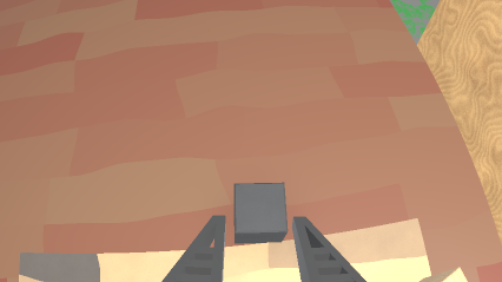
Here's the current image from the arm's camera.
* **pre-approach gripper alignment for the point at 370,231 (cm):** right: 10.3 / down: 9.7
* **TCP lateral offset to the cube located at 259,212 (cm):** right: 0.7
* **forward gap from the jaw tips along the gripper's axis to the cube located at 259,212 (cm):** 9.2
* **hand lateral shift for the point at 157,188 (cm):** left: 7.8
* **the point at 423,153 left or right of hand:** right
